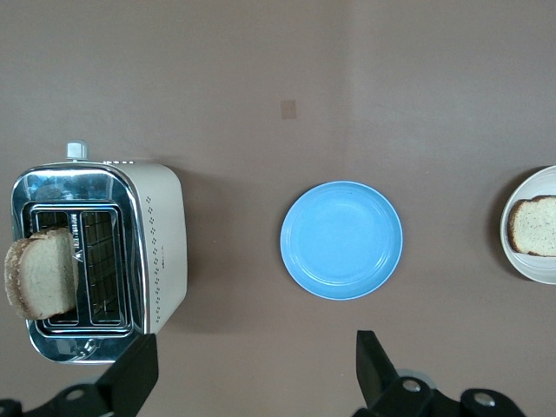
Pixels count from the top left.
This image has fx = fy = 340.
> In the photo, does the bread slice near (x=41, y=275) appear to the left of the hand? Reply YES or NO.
YES
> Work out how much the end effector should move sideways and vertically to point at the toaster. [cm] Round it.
17 cm left; 5 cm up
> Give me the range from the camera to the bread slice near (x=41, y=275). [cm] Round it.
37 cm
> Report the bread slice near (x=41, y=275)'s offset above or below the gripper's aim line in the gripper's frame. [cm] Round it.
3 cm down
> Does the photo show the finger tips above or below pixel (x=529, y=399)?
above
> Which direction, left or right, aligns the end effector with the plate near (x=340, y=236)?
right
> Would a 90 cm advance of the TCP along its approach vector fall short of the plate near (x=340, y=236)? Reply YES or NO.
NO
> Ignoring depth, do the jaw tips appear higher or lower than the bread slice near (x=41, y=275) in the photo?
lower
